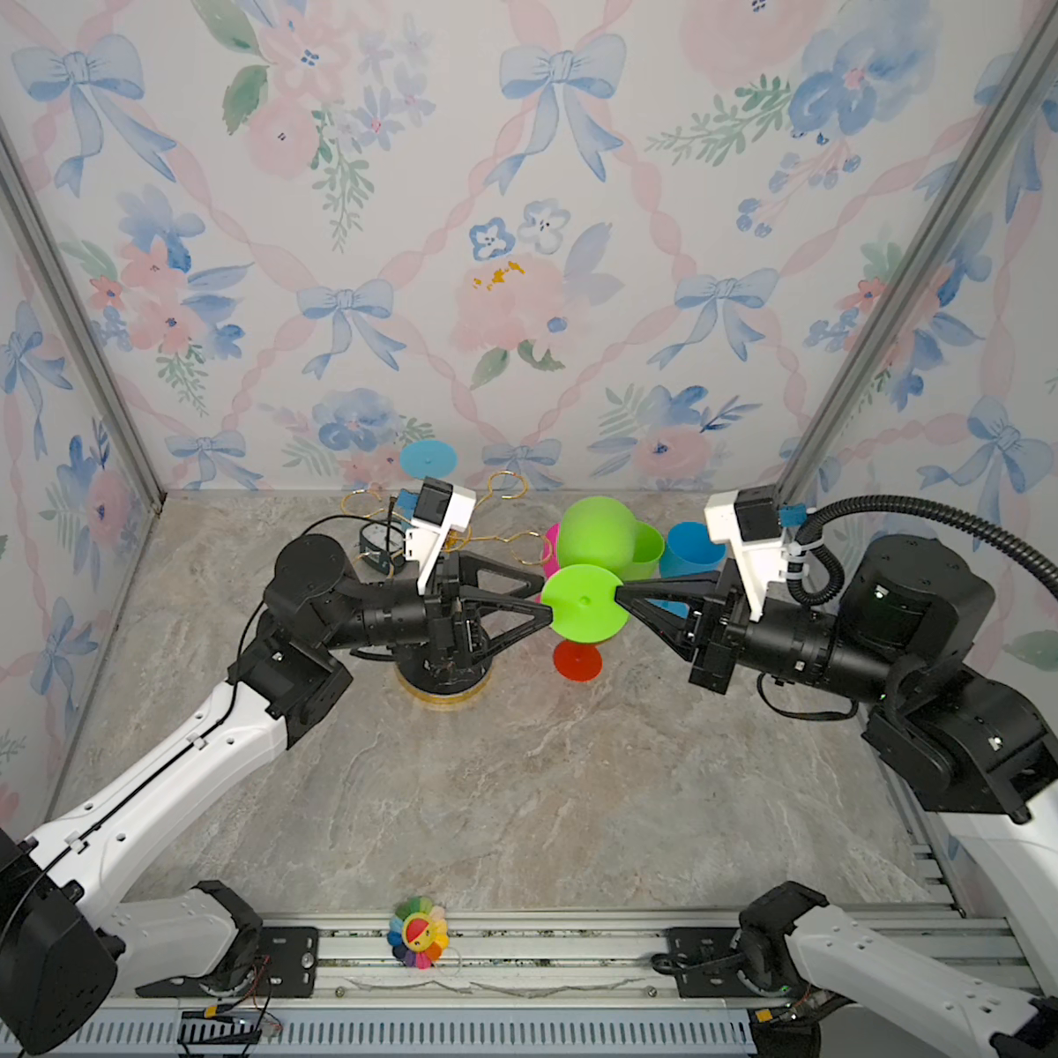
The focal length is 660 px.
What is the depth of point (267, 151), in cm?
82.4
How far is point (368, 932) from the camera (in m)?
0.789
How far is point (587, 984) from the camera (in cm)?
75.0
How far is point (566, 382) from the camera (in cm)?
108.9
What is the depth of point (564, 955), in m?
0.773
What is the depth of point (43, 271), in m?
0.896
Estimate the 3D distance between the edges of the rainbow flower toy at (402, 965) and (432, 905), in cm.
7.0
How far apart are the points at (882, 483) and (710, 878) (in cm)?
65.3
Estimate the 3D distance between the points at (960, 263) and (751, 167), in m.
0.308
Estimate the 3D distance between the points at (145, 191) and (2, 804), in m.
0.809
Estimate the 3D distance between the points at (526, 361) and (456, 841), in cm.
72.4
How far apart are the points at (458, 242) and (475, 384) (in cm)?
23.6
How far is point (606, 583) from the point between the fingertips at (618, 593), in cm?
1.5
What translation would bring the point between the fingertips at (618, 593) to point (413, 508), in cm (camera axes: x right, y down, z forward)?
-17.1, -7.1, -1.3
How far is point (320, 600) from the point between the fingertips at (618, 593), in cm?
24.7
